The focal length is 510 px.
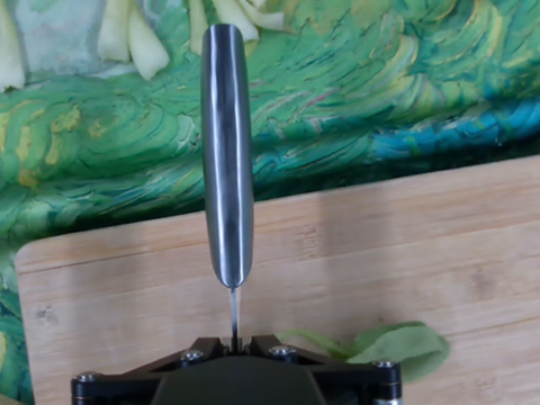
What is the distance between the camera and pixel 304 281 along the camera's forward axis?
0.29 m

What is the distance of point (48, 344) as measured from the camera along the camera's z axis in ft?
0.92

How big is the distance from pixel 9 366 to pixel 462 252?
10.83 inches

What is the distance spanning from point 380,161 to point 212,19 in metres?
0.14

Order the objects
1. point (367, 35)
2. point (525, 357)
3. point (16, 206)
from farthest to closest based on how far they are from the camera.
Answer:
1. point (367, 35)
2. point (525, 357)
3. point (16, 206)

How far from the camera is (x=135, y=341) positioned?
284 millimetres

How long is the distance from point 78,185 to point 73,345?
0.299 ft

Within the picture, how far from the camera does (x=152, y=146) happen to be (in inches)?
12.38

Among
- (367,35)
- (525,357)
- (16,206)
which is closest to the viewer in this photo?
(16,206)

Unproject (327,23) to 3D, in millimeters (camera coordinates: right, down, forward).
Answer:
(37, -115, 332)

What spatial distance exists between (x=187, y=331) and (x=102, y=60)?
17.7cm

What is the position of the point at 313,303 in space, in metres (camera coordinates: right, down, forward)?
(0.025, 0.058, 0.294)

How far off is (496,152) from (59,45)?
279 millimetres

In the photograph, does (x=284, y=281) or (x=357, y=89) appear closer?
(x=284, y=281)

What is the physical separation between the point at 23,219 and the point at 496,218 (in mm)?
273

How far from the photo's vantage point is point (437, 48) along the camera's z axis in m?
0.33

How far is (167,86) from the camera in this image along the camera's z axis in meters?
0.32

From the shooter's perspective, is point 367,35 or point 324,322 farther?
point 367,35

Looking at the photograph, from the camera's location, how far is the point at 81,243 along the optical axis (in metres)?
0.29

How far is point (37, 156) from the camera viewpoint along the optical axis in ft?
1.01

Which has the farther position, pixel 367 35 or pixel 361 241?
pixel 367 35

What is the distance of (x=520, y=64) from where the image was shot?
339 mm

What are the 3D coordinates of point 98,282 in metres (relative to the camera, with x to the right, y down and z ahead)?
(-0.098, 0.046, 0.285)
